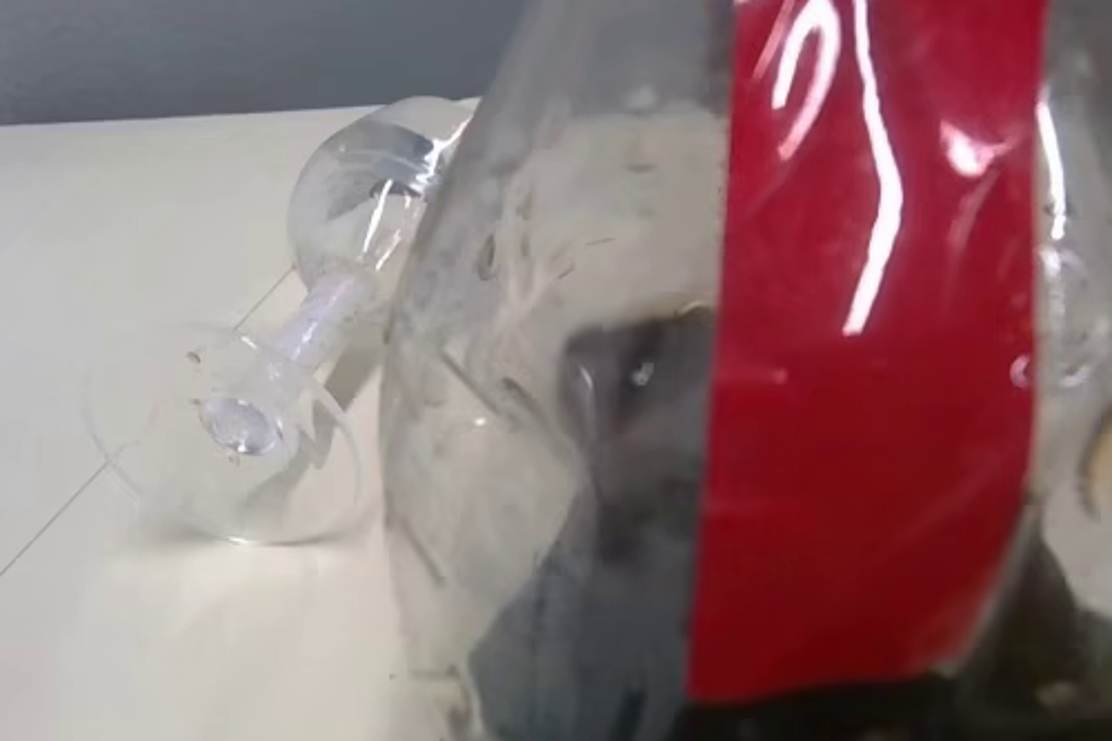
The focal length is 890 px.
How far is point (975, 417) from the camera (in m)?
0.054
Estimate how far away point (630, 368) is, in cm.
8.4
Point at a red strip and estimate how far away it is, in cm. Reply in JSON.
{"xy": [875, 399], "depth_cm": 5.2}
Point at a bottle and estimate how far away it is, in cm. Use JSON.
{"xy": [830, 459], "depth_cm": 5.3}
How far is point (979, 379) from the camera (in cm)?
5.4
